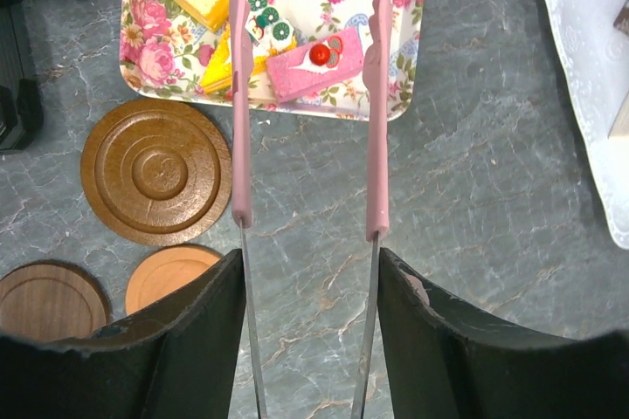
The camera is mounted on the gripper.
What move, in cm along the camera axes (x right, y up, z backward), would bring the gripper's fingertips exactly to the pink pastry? (0.7, 11.5, -9.7)
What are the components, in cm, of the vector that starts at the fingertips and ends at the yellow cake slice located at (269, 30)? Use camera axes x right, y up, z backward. (-2.8, 13.7, -9.8)
